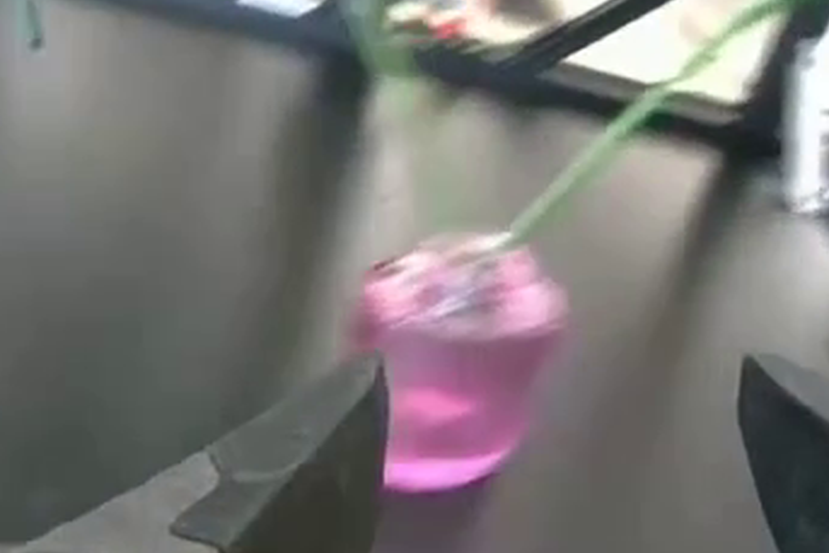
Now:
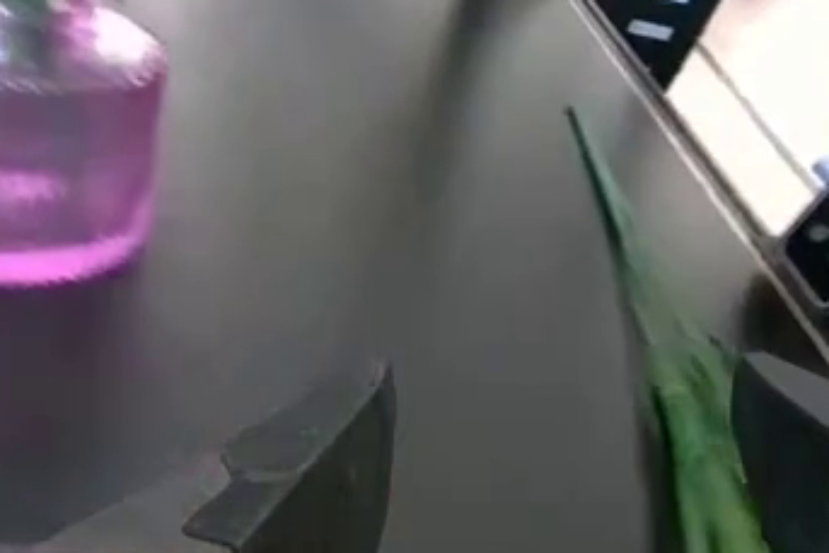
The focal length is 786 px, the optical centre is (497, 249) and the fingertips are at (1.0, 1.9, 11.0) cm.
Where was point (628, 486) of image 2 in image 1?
out of view
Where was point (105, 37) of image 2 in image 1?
[530, 293]
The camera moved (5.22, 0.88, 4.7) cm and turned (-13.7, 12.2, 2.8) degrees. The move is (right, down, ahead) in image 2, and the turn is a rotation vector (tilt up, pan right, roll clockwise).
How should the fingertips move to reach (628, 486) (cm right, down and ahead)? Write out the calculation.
Same point in image 1: out of view, so can't triangulate
Depth by eye ≈ 24.3 cm
Right of the camera = (x - centre x) × depth / focal length = (628 - 497) × 24.3 / 786 = 4.0 cm
Down from the camera = (y - centre y) × depth / focal length = (486 - 249) × 24.3 / 786 = 7.3 cm
From the fingertips = (right, down, depth) - fingertips = (4.0, 7.3, 24.3) - (1.0, 1.9, 11.0) = (3.0, 5.4, 13.3) cm
Would the fingertips close on that exact spot? no
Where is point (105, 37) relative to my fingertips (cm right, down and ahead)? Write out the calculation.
Same point in image 1: (530, 293)
Lens distortion: small
Without the rotation = (530, 293) rotated by (13.7, -12.2, -2.8) degrees = (357, 105)
Parallax in x = 357 - 105 = 252 px
Pixels from centre = 357 - 497 = -140 px
Depth = (focal length × move right - pixels from centre × move ahead) / parallax = (786 × 5.22 - (-140) × 4.7) / 252 = (4102.92 - (-658)) / 252 = 4760.92 / 252 = 18.9 cm
Right of the camera = (x - centre x) × depth / focal length = (105 - 497) × 18.9 / 786 = -9.4 cm
Down from the camera = (y - centre y) × depth / focal length = (37 - 249) × 18.9 / 786 = -5.1 cm
From the fingertips = (right, down, depth) - fingertips = (-9.4, -5.1, 18.9) - (1.0, 1.9, 11.0) = (-10.4, -7.0, 7.9) cm
Would the fingertips close on that exact spot? no
